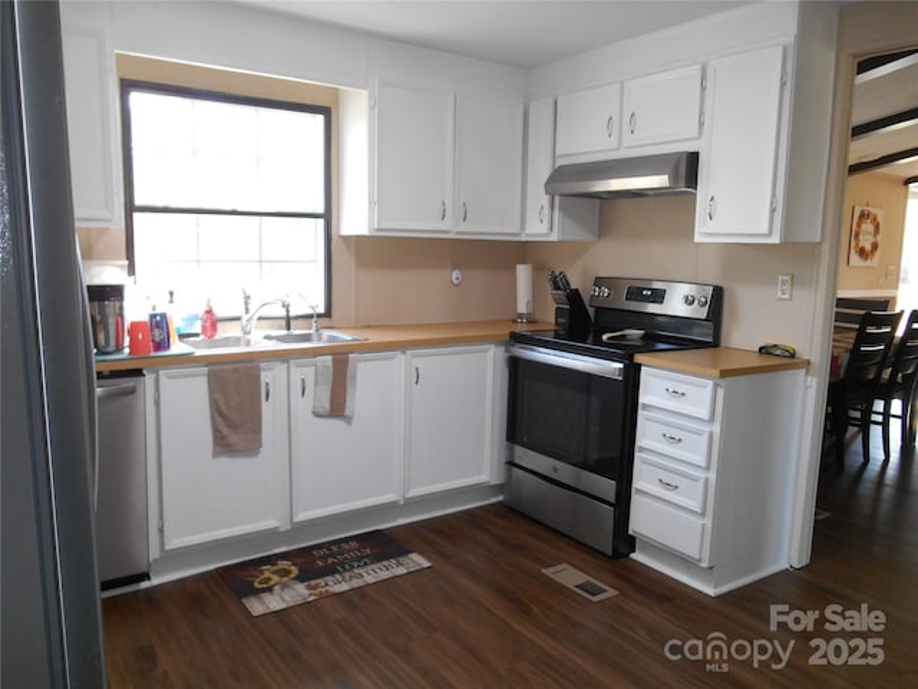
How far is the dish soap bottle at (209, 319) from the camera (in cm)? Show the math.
Edge pixels: (209, 298), (209, 339)
Physical span ≈ 18.6 cm
Apparent span = 339 - 298 = 41 px
Focal length ≈ 710 px
Distance = focal length · physical span / apparent span = 710 · 18.6 / 41 = 322.1 cm
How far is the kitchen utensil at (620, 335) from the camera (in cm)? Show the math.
Edge pixels: (601, 336), (644, 334)
Physical span ≈ 21.9 cm
Apparent span = √((644 - 601)² + (336 - 334)²) = 43 px
Distance = focal length · physical span / apparent span = 710 · 21.9 / 43 = 361.6 cm
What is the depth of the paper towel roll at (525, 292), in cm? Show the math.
Edge pixels: (523, 263), (523, 322)
Physical span ≈ 34.8 cm
Apparent span = 322 - 263 = 59 px
Distance = focal length · physical span / apparent span = 710 · 34.8 / 59 = 418.8 cm
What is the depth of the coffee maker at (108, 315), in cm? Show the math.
Edge pixels: (105, 284), (107, 354)
Physical span ≈ 27.0 cm
Apparent span = √((107 - 105)² + (354 - 284)²) = 70 px
Distance = focal length · physical span / apparent span = 710 · 27.0 / 70 = 273.9 cm
